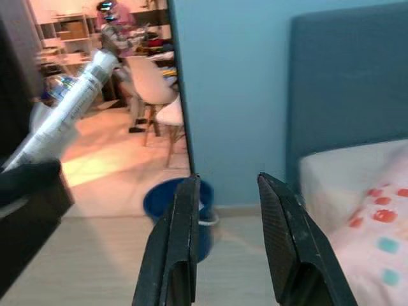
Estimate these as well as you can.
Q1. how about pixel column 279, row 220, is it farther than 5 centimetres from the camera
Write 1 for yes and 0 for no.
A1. 1

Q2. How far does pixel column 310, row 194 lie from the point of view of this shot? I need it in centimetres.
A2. I'd estimate 83.8 centimetres.

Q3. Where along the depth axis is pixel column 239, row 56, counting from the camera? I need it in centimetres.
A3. Approximately 97.6 centimetres.

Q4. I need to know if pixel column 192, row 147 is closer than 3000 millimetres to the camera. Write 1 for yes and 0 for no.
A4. 1

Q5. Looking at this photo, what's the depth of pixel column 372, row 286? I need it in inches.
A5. I'd estimate 12.8 inches.

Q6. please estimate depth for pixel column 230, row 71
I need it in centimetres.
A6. Pixel column 230, row 71 sits about 100.3 centimetres away.

